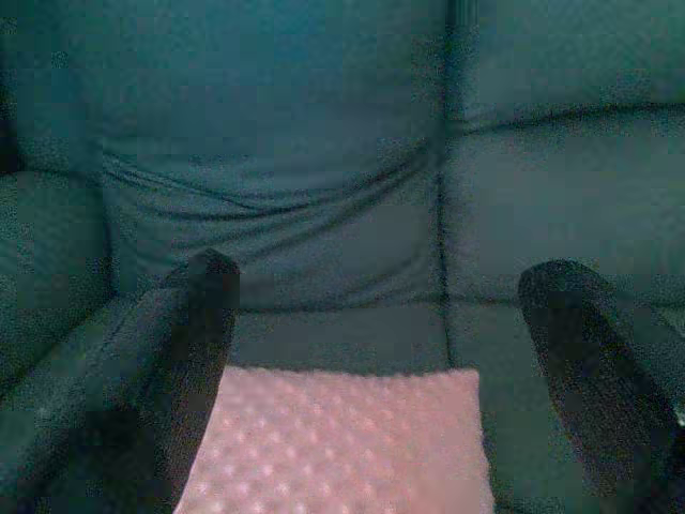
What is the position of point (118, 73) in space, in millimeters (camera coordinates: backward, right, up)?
(-498, -260, 208)

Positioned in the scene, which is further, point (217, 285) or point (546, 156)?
point (546, 156)

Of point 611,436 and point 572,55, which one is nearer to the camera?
point 611,436

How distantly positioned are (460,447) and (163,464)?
29.4 cm

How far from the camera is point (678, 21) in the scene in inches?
17.48

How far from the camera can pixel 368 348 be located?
503 millimetres

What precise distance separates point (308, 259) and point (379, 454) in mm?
289

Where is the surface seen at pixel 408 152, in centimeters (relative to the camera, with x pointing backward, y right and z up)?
(-54.5, 8.3, 12.7)

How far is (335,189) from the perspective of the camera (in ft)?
1.766

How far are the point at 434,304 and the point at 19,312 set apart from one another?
510 mm

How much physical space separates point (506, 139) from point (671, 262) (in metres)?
0.236

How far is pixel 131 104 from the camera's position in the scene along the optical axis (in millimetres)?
511

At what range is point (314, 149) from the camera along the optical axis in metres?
0.518

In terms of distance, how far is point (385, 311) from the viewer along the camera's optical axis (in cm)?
56.0

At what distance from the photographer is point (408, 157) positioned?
1.795 feet

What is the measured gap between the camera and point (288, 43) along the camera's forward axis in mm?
464

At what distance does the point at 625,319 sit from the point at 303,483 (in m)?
0.267

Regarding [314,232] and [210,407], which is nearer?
[210,407]

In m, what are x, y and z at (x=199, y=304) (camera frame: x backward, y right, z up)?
(-0.077, -0.025, -0.009)

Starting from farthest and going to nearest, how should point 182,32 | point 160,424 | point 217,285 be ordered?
point 182,32, point 217,285, point 160,424

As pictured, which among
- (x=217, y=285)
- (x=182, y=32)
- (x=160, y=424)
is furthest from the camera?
(x=182, y=32)

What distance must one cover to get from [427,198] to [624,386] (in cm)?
51.7

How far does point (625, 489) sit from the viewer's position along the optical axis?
64 mm
